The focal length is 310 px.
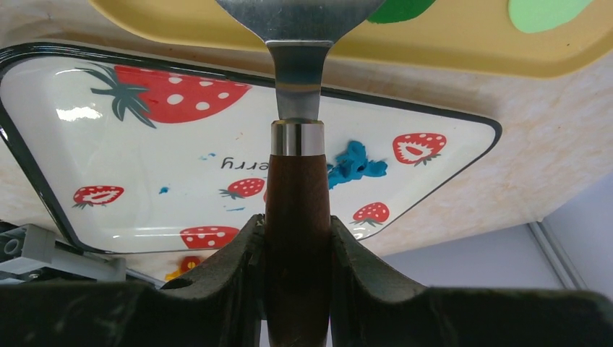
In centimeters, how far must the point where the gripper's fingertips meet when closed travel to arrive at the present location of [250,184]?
15.1

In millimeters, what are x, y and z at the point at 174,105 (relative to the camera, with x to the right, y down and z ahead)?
(-82, -43, 192)

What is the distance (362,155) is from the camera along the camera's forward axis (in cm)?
27.4

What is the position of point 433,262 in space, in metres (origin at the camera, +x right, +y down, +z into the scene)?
(0.269, 0.183, 0.661)

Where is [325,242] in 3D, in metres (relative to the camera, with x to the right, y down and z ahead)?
(0.007, 0.024, 0.110)

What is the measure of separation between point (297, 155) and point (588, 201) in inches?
25.29

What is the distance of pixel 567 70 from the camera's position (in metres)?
0.22

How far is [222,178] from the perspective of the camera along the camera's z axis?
27.2 cm

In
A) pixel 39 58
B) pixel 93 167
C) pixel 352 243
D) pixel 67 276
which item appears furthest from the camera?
pixel 67 276

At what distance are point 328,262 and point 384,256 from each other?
56.2 centimetres

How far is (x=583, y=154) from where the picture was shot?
37.6 cm

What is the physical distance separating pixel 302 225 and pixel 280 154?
25 millimetres

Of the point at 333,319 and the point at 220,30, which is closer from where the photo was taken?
the point at 333,319

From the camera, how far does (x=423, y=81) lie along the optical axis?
0.710 ft

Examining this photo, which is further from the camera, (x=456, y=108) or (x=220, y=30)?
(x=456, y=108)

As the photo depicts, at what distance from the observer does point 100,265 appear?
1.298ft

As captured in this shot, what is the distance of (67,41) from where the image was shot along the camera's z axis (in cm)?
14.1

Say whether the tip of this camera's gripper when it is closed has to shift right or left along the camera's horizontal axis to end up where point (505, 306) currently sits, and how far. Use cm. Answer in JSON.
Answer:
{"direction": "right", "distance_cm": 2.5}

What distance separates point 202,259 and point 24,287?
0.43m

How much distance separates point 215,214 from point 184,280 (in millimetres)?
265

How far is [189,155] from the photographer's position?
9.30 inches

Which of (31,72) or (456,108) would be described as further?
(456,108)

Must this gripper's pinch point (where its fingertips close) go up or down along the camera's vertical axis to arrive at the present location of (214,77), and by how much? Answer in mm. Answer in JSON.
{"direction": "up", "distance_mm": 72}

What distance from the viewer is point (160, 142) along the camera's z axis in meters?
0.22

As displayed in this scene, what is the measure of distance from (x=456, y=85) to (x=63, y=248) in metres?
0.40

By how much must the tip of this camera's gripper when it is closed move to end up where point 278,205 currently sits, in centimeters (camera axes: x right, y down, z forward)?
(-0.6, -1.0, -4.2)

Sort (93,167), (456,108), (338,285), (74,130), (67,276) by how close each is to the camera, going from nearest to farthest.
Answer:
(338,285) → (74,130) → (93,167) → (456,108) → (67,276)
